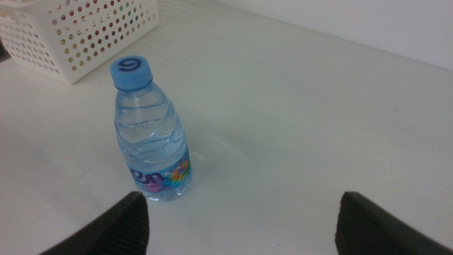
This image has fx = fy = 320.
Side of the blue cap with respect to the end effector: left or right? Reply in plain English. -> Pretty sure it's left.
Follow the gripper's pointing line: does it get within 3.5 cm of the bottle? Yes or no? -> No.
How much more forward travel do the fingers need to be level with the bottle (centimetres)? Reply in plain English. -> 16.9 cm ahead.
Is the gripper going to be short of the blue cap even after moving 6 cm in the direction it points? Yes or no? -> Yes.
